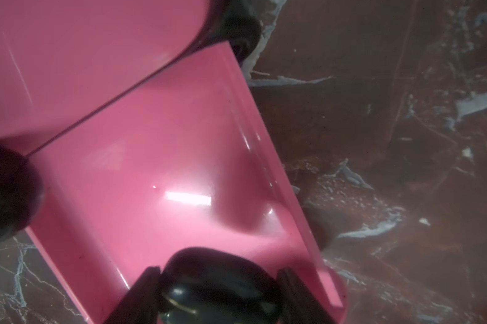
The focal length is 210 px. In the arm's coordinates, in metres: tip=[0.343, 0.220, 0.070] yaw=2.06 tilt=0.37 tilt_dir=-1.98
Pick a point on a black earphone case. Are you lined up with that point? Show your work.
Black earphone case: at (217, 300)
Spot straight below the gripper: (218, 277)
Gap right in the image ≈ 0.004 m
Gap up in the image ≈ 0.001 m
Image right, in the arm's axes = (cos(yaw), sin(yaw)) = (cos(2.06), sin(2.06)) = (-0.470, 0.883)
Image up, in the arm's axes = (-sin(yaw), cos(yaw)) = (-0.883, -0.470)
Move = gap right · image right + gap up · image up = 0.004 · (-0.470, 0.883) + 0.001 · (-0.883, -0.470) = (-0.003, 0.003) m
Goal = tip + move = (0.343, 0.220) + (-0.003, 0.003) = (0.340, 0.223) m
Length of the move = √((-0.003)² + 0.003²) = 0.004 m
Lined up (within 0.02 m)? 0.004 < 0.02, so yes
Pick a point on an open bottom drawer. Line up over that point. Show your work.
Open bottom drawer: at (150, 175)
Spot straight below the gripper: (218, 277)
Gap right in the image ≈ -0.060 m
Gap up in the image ≈ 0.030 m
Image right, in the arm's axes = (cos(yaw), sin(yaw)) = (cos(2.06), sin(2.06)) = (-0.470, 0.883)
Image up, in the arm's axes = (-sin(yaw), cos(yaw)) = (-0.883, -0.470)
Move = gap right · image right + gap up · image up = -0.060 · (-0.470, 0.883) + 0.030 · (-0.883, -0.470) = (0.002, -0.067) m
Goal = tip + move = (0.343, 0.220) + (0.002, -0.067) = (0.345, 0.153) m
Length of the move = √(0.002² + (-0.067)²) = 0.067 m
Lined up to begin with (within 0.02 m)? 0.067 ≥ 0.02, so no
